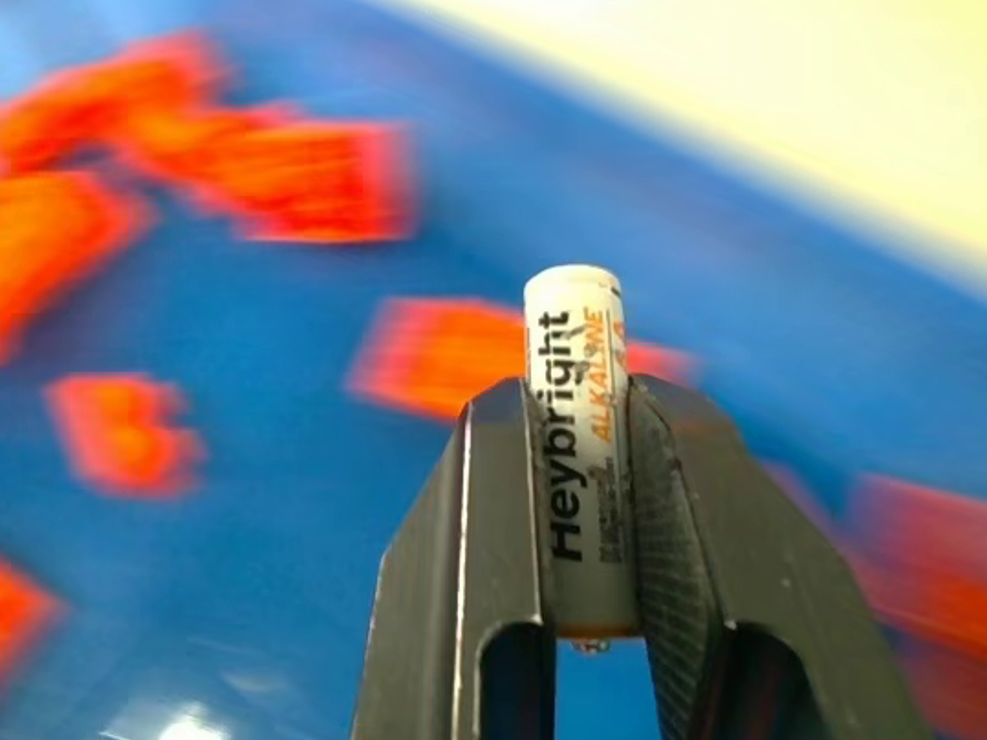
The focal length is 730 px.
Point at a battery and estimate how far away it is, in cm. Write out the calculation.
Pixel: (575, 337)
Opposite edges: (568, 265), (600, 641)
Size in pixels = sqrt((600 - 568)^2 + (641 - 265)^2) = 377 px
True size ≈ 4.8 cm
Depth = focal length * true size / size in pixels = 730 * 4.8 / 377 = 9.3 cm
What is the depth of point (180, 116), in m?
0.222
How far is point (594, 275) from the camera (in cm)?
9.9
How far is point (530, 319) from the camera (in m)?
0.098
